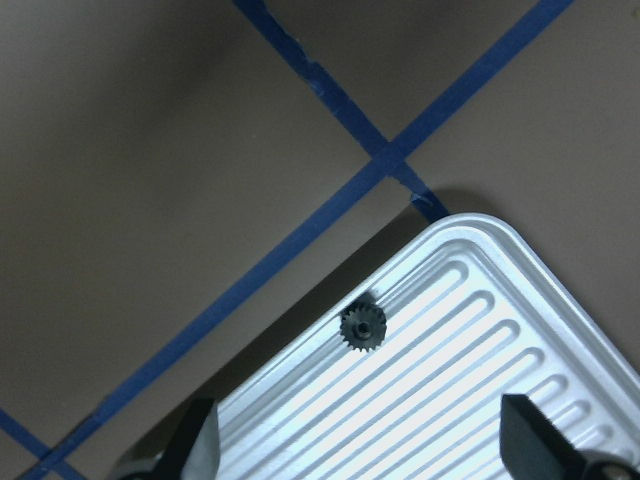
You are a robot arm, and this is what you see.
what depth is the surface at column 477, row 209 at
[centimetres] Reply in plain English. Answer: Approximately 21.2 centimeters.
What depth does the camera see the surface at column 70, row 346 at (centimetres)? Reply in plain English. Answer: Looks like 23.5 centimeters.
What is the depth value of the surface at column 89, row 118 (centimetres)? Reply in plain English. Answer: Close to 20.5 centimeters.
